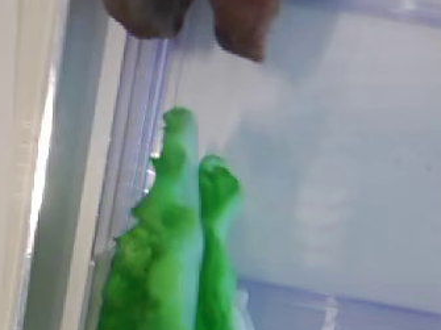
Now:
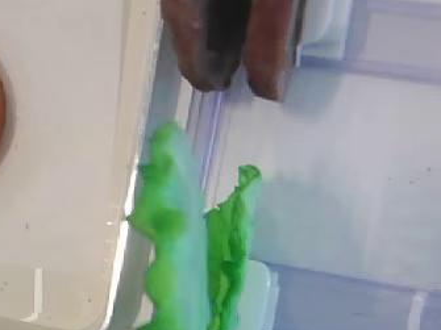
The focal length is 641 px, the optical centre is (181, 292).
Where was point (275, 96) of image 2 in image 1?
[258, 55]
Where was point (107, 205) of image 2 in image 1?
[6, 196]
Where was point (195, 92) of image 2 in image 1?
[130, 39]
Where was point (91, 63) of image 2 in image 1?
out of view
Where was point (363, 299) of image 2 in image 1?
[360, 324]
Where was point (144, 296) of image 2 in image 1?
[64, 321]
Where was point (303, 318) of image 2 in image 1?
out of view
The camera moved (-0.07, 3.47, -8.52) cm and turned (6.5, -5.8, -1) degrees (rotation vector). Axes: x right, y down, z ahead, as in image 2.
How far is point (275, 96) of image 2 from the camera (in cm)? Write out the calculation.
Same point in image 1: (258, 55)
Lens distortion: small
Corrected for the turn = (258, 55) rotated by (-6.5, 5.8, 1) degrees = (325, 133)
Shift in x = 325 - 275 = 50 px
Pixels from centre = 325 - 181 = 144 px
Depth = (focal length * move right - pixels from centre * move ahead) / shift = (641 * (-0.07) - 144 * (-8.52)) / 50 = (-44.87 - (-1226.88)) / 50 = 1182.01 / 50 = 23.6 cm
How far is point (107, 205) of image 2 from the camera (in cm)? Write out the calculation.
Same point in image 1: (6, 196)
Lens distortion: small
Corrected for the turn = (6, 196) rotated by (-6.5, 5.8, 1) degrees = (77, 268)
Shift in y = 268 - 205 = 63 px
Pixels from centre = 268 - 292 = -24 px
Depth = (focal length * move down - pixels from centre * move ahead) / shift = (641 * 3.47 - (-24) * (-8.52)) / 63 = (2224.27 - 204.48) / 63 = 2019.79 / 63 = 32.1 cm
